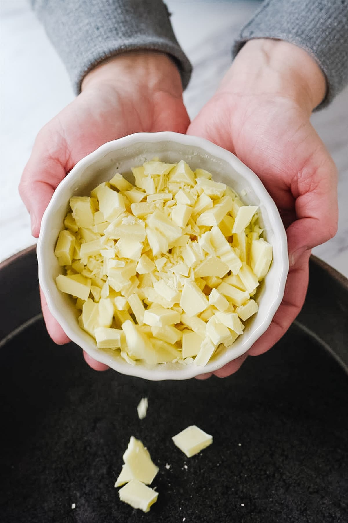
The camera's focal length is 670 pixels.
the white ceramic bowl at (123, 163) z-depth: 390 mm
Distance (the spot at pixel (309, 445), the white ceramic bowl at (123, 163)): 221 mm
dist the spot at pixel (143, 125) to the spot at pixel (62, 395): 192 mm
